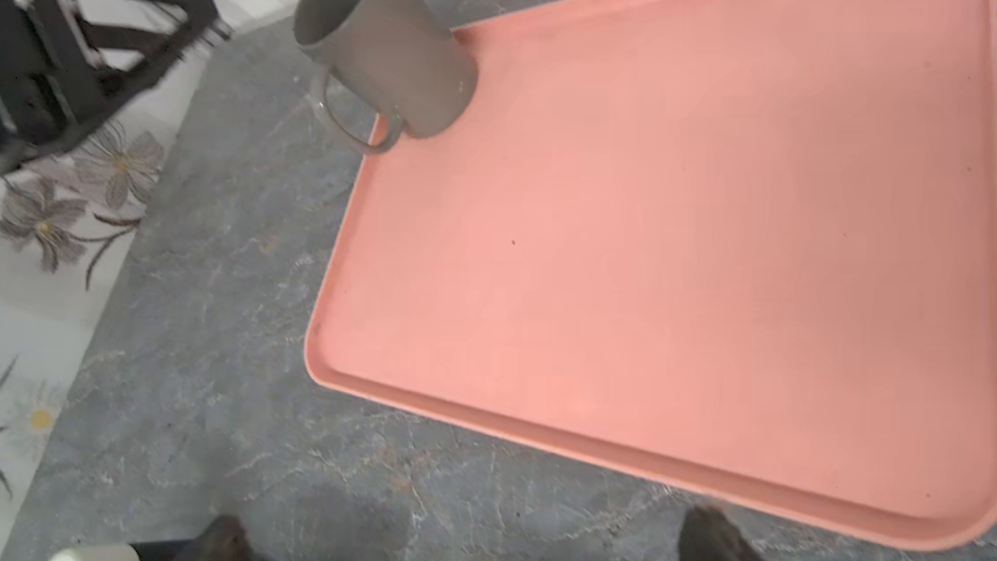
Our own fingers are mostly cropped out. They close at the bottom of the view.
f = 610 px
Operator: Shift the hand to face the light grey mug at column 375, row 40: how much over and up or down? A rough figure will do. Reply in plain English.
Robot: 49mm to the left and 2mm up.
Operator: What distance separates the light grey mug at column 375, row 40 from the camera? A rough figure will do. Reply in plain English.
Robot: Close to 383mm.
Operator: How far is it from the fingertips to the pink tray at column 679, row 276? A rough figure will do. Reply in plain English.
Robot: Something like 237mm.
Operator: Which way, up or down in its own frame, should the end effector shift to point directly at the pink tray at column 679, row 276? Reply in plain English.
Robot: It's down.
